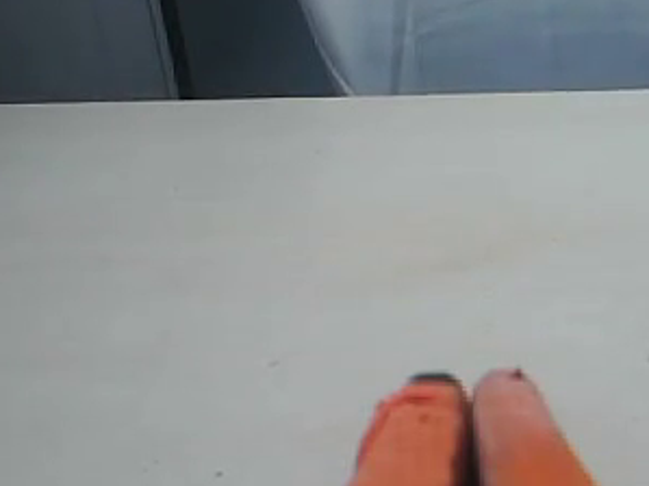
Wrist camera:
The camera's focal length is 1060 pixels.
1. What distance separates the spot at <571, 408> from the camera? [centimeters]
42.0 centimeters
2. Say whether the spot at <231, 77> is located less than 70 centimeters from the camera that shot this. Return a boolean.
false
3. How far apart are the spot at <571, 408> and the spot at <18, 293> in real space, point to point? [centimeters]
27.9 centimeters
4. Assess if the spot at <530, 324> is at a larger distance from the camera than the spot at <18, 293>. Return a boolean.
false
5. how about the spot at <647, 126>, is it farther than 89 centimeters from the camera
Return a boolean.
false
